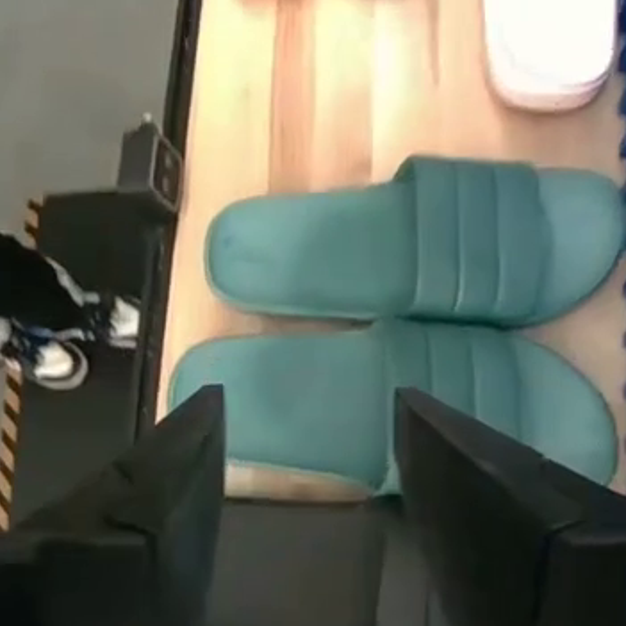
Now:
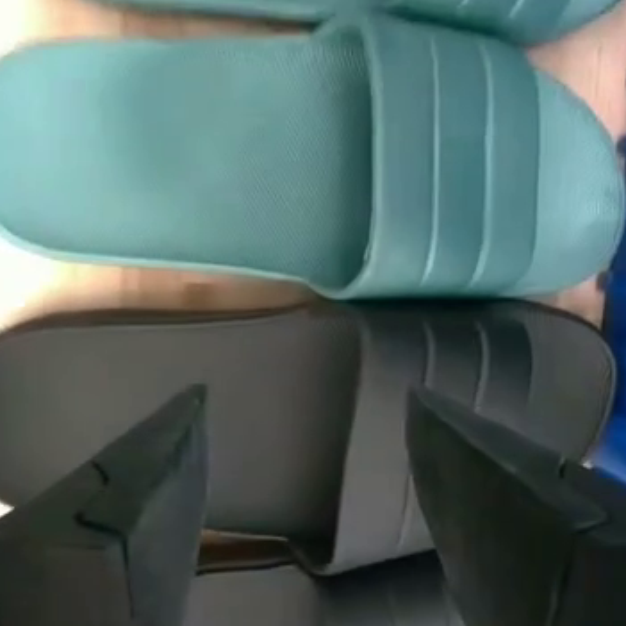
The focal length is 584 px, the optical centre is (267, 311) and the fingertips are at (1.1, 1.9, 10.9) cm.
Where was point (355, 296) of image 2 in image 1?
[389, 493]
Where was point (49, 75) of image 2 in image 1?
[219, 356]
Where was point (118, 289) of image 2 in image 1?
[249, 482]
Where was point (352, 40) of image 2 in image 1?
[387, 333]
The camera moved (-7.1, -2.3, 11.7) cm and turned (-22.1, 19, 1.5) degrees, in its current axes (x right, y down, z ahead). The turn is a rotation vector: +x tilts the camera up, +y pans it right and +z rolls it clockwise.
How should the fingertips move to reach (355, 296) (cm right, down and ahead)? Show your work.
In image 1: (389, 493)
Lens distortion: small
Corrected for the turn = (389, 493) rotated by (22.1, -19, -1.5) degrees = (191, 259)
Disparity in x = 191 - 355 = -164 px
Pixels from centre = 191 - 267 = -76 px
Depth = (focal length * move right - pixels from centre * move ahead) / disparity = (584 * (-7.1) - (-76) * 11.7) / (-164) = (-4146.4 - (-889.2)) / (-164) = -3257.2 / (-164) = 19.9 cm
Right of the camera = (x - centre x) * depth / focal length = (355 - 267) * 19.9 / 584 = 3.0 cm
Down from the camera = (y - centre y) * depth / focal length = (296 - 311) * 19.9 / 584 = -0.5 cm
Offset = (right, down, depth) - fingertips = (3.0, -0.5, 19.9) - (1.1, 1.9, 10.9) = (1.9, -2.4, 9.0) cm
Between the fingers? no
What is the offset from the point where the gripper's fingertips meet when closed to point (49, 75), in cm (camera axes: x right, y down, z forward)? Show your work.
In image 1: (219, 356)
Lens distortion: small
Corrected for the turn = (219, 356) rotated by (22.1, -19, -1.5) degrees = (-2, 120)
Disparity in x = -2 - 49 = -51 px
Pixels from centre = -2 - 267 = -269 px
Depth = (focal length * move right - pixels from centre * move ahead) / disparity = (584 * (-7.1) - (-269) * 11.7) / (-51) = (-4146.4 - (-3147.3)) / (-51) = -999.1 / (-51) = 19.6 cm
Right of the camera = (x - centre x) * depth / focal length = (49 - 267) * 19.6 / 584 = -7.3 cm
Down from the camera = (y - centre y) * depth / focal length = (75 - 311) * 19.6 / 584 = -7.9 cm
Offset = (right, down, depth) - fingertips = (-7.3, -7.9, 19.6) - (1.1, 1.9, 10.9) = (-8.4, -9.8, 8.7) cm
Between the fingers? no
